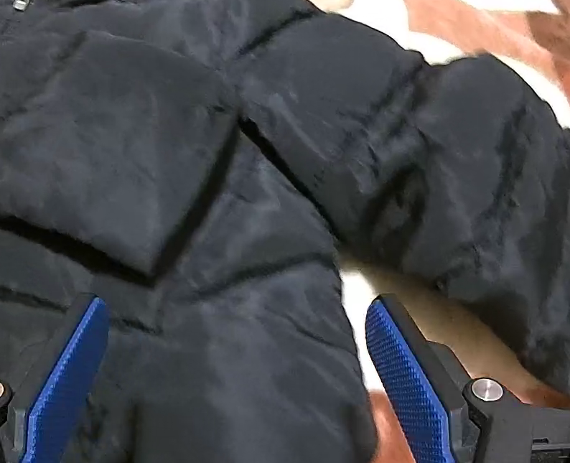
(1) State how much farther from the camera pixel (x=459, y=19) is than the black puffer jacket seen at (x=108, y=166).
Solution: Pixel (x=459, y=19) sits 6.3 inches further back.
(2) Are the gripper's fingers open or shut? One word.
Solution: Open
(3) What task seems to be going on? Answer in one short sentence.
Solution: The gripper seems to be folding or handling a black jacket.
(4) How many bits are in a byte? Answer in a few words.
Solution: Eight bits
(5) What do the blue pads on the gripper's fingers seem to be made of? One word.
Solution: Rubber
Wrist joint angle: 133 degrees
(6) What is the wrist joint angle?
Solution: 133 degrees
